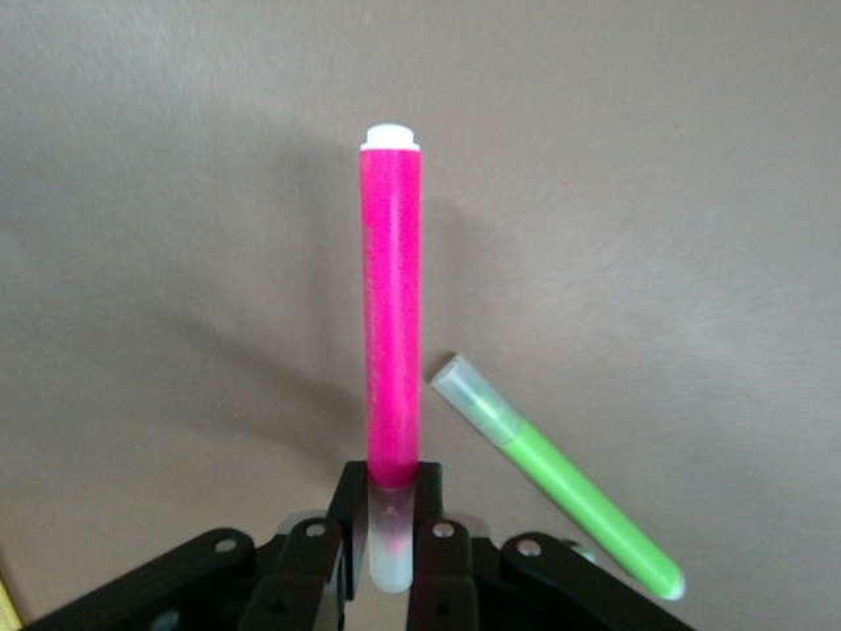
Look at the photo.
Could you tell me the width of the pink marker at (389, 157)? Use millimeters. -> 14
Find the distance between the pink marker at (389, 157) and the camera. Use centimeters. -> 11.9
